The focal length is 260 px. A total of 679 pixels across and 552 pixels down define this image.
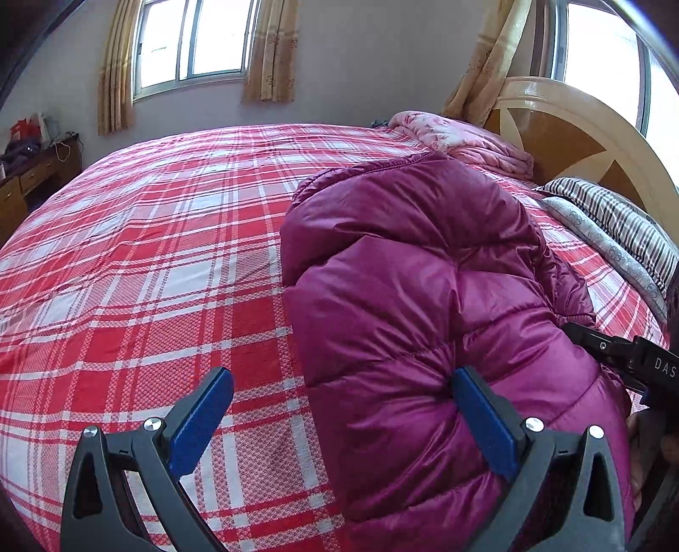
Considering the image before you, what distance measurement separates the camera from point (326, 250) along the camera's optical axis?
0.450 feet

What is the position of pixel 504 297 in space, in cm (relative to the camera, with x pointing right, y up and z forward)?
(8.6, -0.2, 12.0)

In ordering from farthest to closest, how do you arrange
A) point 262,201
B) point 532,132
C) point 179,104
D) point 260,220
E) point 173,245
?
point 179,104, point 532,132, point 262,201, point 260,220, point 173,245

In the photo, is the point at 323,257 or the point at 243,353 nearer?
the point at 323,257

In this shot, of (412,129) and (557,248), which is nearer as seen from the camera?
(557,248)

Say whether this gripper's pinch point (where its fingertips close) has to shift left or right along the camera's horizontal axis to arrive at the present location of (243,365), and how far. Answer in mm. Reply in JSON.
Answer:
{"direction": "left", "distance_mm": 63}

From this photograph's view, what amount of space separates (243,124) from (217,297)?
79.72 inches

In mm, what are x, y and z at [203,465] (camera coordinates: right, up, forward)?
(-74, -91, 102)

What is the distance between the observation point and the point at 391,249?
4.91 inches

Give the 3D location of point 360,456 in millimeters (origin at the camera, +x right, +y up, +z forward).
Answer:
(7, -64, 89)

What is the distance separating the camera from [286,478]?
0.107 metres

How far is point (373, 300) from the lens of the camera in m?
0.113

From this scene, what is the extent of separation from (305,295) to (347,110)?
2.172 metres

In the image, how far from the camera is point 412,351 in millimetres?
107

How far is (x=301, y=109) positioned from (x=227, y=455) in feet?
7.103

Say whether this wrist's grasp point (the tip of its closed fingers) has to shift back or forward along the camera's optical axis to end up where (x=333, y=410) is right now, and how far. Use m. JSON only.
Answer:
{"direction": "back", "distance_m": 0.029}

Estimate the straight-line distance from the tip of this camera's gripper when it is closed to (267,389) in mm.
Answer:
52

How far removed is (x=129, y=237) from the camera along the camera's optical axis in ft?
0.787

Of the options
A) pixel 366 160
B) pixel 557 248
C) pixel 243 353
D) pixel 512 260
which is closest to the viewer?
pixel 512 260

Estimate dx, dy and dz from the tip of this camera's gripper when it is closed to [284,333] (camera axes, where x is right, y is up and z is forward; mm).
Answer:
(-40, 7, 48)

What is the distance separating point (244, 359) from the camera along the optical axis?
0.158 metres

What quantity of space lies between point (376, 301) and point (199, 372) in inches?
4.76

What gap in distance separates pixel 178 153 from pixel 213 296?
2.080 feet

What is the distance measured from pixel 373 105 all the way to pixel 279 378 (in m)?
2.268

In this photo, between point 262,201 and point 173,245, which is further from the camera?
point 262,201

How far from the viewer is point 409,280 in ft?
0.382

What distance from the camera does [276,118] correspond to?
64.69 inches
